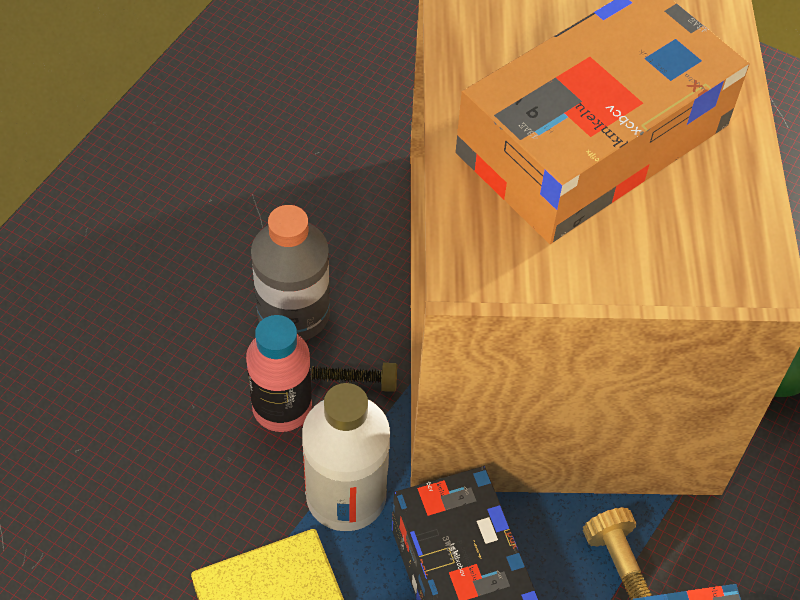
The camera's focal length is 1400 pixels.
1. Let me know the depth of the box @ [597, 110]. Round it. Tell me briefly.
34 in, roughly.
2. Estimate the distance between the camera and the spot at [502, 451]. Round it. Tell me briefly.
Roughly 40 in.
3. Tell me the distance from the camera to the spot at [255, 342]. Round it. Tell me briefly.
Its depth is about 41 in.
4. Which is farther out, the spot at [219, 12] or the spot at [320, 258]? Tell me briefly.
That would be the spot at [219, 12].
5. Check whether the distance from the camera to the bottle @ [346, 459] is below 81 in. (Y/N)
Y
